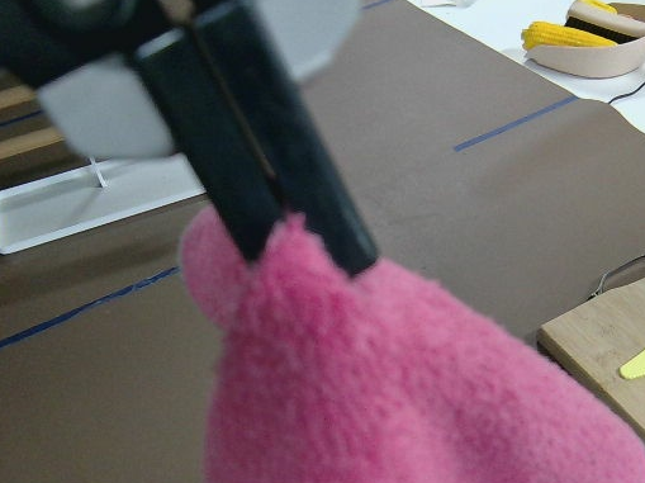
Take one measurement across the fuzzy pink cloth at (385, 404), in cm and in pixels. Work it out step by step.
Actual span ~ 7.7 cm
Opposite edges: (213, 404), (600, 404)
Span in pixels = 600 - 213 = 387 px
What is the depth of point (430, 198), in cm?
62.5
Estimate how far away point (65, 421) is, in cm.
47.1
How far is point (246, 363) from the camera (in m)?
0.10
